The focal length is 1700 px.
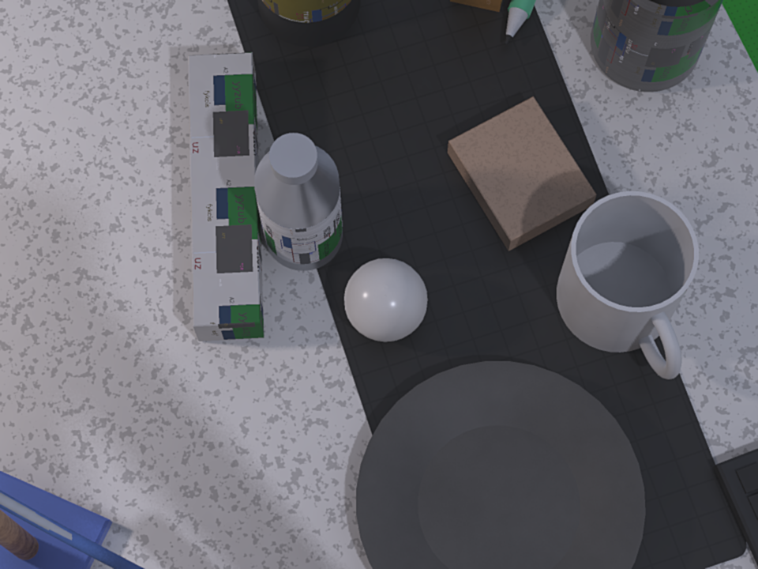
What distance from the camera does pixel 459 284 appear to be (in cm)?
119.0

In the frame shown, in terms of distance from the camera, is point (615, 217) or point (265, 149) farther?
point (265, 149)

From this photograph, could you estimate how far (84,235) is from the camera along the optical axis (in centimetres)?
120.3

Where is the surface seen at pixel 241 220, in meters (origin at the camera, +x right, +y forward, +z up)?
(-0.095, 1.164, 0.044)

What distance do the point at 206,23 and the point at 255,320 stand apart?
24.7 centimetres

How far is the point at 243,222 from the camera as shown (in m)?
1.164

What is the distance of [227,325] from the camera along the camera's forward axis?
1.143m

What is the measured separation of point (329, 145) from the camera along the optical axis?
48.10 inches

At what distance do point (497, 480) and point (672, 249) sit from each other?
0.642ft

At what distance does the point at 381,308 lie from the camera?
112.9 centimetres

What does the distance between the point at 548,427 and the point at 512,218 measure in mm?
147

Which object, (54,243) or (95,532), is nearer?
(95,532)

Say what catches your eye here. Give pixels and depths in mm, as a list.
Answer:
- box (521,173): 1190 mm
- plate (500,476): 1144 mm

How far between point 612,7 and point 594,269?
18.1 centimetres

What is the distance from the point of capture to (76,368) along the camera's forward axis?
3.850 ft

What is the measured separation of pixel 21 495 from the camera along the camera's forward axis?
3.713 ft

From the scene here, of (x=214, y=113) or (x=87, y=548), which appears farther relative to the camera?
(x=214, y=113)

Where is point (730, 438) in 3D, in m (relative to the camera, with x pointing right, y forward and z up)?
(0.240, 1.158, -0.105)
